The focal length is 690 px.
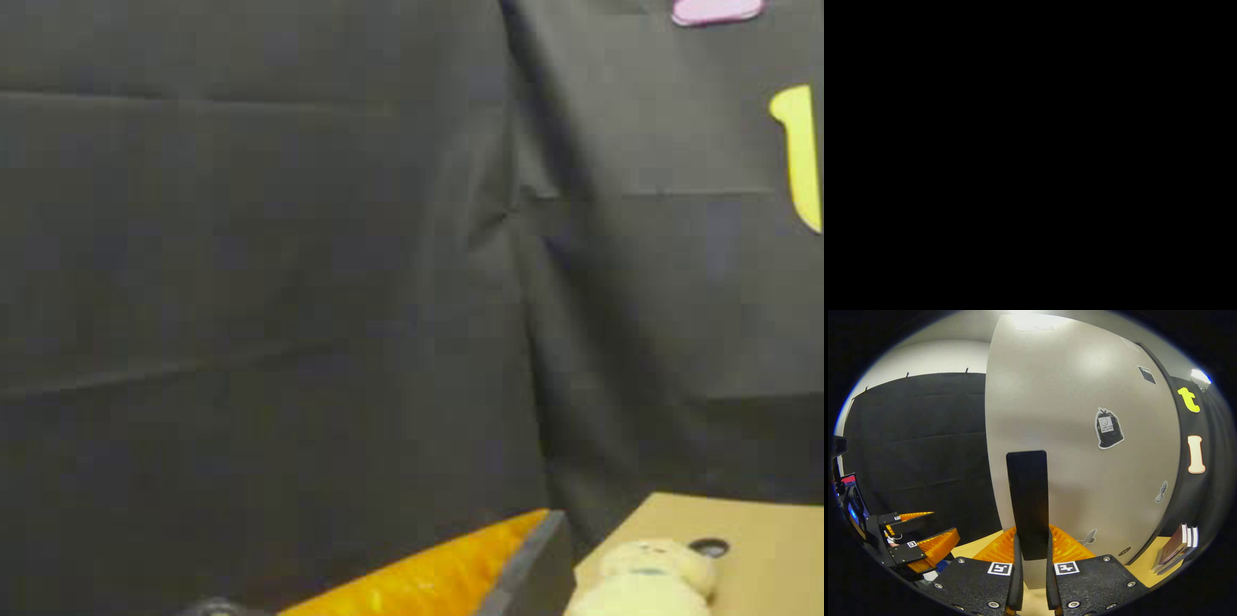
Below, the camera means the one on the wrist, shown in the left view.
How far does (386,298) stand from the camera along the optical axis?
1123mm

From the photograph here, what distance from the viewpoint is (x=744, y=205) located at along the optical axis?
0.987m

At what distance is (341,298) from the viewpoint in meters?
1.084

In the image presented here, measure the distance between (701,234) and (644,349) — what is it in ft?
0.847

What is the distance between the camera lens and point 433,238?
45.74 inches

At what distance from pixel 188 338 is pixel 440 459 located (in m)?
0.484

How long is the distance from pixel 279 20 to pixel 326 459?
0.756 metres

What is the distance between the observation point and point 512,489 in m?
1.249

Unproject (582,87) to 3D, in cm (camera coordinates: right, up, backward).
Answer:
(29.0, 44.3, -112.7)

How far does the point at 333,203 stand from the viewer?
41.93 inches

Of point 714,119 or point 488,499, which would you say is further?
point 488,499

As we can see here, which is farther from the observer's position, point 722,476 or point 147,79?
point 722,476

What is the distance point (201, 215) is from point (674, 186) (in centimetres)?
75.9

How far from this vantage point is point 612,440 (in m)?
1.249

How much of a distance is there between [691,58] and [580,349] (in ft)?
2.080

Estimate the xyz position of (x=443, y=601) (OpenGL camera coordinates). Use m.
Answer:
(-0.001, -0.065, -0.125)

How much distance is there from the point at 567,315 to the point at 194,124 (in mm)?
739

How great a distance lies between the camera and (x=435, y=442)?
46.34 inches

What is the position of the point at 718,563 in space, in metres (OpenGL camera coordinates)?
(0.356, -0.407, -0.798)

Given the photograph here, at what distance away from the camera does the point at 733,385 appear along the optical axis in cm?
106.3

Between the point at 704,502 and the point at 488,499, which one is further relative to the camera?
the point at 488,499
